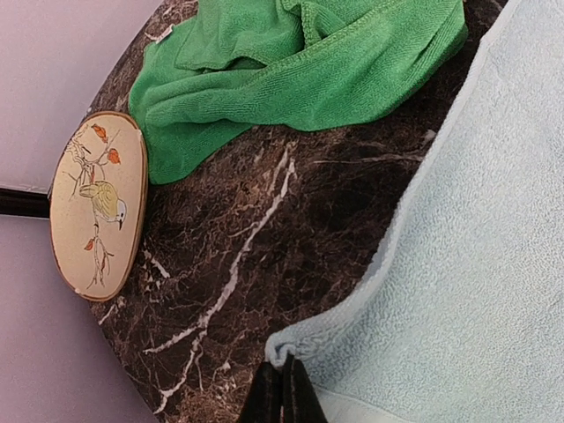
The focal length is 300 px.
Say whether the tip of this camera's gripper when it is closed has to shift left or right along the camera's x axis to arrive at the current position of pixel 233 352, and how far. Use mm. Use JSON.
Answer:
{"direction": "left", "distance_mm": 33}

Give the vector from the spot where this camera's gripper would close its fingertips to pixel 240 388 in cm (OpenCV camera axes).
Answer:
(-2.9, 8.3, 11.6)

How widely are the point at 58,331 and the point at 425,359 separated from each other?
0.385m

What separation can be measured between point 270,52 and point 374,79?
0.066m

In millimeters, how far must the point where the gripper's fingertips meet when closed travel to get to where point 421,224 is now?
89

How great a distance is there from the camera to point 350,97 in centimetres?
16.7

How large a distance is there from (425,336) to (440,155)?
0.088m

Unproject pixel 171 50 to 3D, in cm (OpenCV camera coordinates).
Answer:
(-10.3, -16.2, 26.1)

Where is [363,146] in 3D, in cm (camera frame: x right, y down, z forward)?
(5.7, -4.2, 18.6)

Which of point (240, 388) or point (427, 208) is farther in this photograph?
point (240, 388)

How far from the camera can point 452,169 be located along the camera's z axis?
0.403ft

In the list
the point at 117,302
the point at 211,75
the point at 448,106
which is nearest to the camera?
the point at 448,106

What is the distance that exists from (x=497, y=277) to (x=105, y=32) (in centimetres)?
46.2

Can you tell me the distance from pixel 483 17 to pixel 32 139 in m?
0.535

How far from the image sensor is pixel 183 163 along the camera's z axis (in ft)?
0.768

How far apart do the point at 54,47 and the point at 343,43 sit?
14.06 inches

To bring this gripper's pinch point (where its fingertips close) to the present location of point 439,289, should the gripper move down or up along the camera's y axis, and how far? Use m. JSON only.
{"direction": "up", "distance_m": 0.018}

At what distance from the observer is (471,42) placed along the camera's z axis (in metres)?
0.155

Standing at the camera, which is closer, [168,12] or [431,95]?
[431,95]

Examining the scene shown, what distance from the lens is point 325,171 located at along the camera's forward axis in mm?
195

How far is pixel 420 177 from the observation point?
0.130 m

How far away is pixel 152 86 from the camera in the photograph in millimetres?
263

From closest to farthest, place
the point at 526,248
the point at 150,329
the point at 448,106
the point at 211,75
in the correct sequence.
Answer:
1. the point at 526,248
2. the point at 448,106
3. the point at 211,75
4. the point at 150,329

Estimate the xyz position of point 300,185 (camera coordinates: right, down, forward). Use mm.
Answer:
(17, -18, 202)

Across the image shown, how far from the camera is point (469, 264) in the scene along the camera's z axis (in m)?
0.120

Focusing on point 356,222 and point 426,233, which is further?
point 356,222

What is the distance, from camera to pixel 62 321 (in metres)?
0.302
